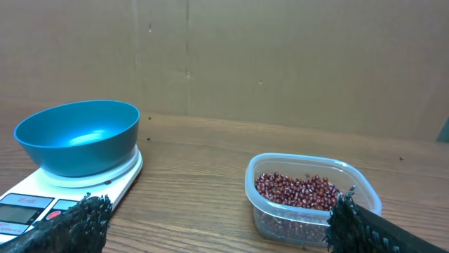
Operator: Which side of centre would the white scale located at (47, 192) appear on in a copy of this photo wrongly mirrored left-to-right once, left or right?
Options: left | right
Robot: right
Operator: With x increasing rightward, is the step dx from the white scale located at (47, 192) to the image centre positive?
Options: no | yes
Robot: yes
